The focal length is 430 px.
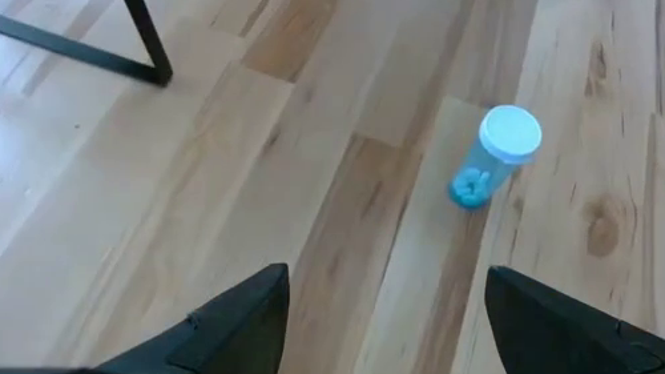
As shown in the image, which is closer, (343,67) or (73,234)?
(73,234)

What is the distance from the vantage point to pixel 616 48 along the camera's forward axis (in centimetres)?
29.4

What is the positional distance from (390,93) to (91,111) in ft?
0.560

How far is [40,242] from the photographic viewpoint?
21.2cm

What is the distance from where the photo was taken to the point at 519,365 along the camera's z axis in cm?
8.6

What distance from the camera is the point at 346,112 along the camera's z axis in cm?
25.7

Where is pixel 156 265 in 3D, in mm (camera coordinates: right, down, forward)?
(-84, 38, 210)

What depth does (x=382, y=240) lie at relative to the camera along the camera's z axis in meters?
0.221

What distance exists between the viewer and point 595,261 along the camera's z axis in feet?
0.725

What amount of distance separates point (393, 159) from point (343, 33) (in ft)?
0.318

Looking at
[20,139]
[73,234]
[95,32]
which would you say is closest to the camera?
[73,234]

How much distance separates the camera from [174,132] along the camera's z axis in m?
0.245

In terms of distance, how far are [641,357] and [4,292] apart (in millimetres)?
242

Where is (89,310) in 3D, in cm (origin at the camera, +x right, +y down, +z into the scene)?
(-11.1, 5.7, 19.9)

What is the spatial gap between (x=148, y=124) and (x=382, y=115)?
0.132 m

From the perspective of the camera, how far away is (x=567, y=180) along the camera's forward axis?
0.243 meters

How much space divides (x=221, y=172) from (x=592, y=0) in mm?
295

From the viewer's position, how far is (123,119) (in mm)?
247

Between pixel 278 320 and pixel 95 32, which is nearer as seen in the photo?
pixel 278 320

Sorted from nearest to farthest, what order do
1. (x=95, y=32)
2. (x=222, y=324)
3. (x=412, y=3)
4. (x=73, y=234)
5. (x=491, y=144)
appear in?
(x=222, y=324)
(x=491, y=144)
(x=73, y=234)
(x=95, y=32)
(x=412, y=3)

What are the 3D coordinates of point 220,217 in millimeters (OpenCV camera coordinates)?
(-57, 16, 223)

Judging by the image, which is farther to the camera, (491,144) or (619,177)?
(619,177)

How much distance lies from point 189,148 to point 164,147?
0.013 m
